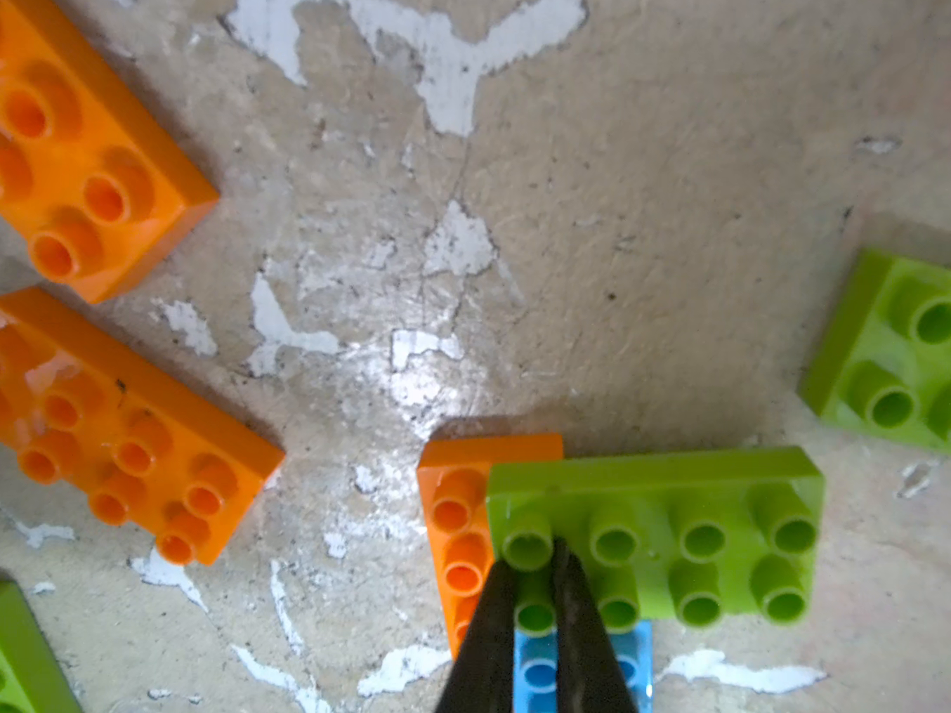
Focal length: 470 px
(1) If a level laser beam moves downward across the image from its top, which of the lime green lego brick @ column 661, row 537 or the blue brick @ column 538, row 676 does it cross first?
A. the blue brick B. the lime green lego brick
Solution: B. the lime green lego brick
(2) Would choosing the lime green lego brick @ column 661, row 537 be an error if the request was for whichever of the lime green lego brick @ column 661, row 537 and the orange brick @ column 454, row 524 is further left in the image?
A. yes B. no
Solution: A. yes
(3) If you listed the objects in the order a Hebrew reader scans a line, which comes first, the lime green lego brick @ column 661, row 537 or the orange brick @ column 454, row 524?
A. the orange brick B. the lime green lego brick
Solution: B. the lime green lego brick
